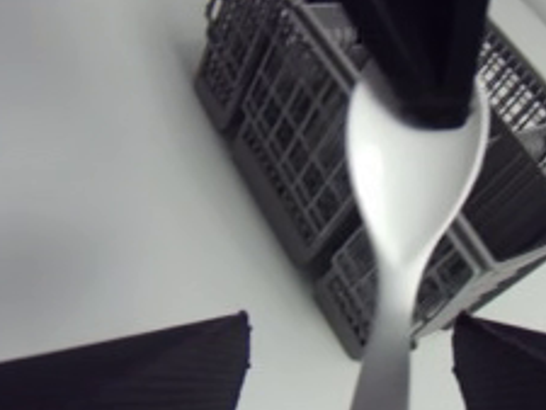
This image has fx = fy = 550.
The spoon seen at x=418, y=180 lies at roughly 107 mm from the camera.
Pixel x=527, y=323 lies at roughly 342 mm from the camera.
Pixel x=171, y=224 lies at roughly 297 mm from the camera.
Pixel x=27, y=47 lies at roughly 329 mm from the camera.
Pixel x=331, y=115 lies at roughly 264 mm from the camera.
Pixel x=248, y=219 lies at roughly 317 mm from the camera.
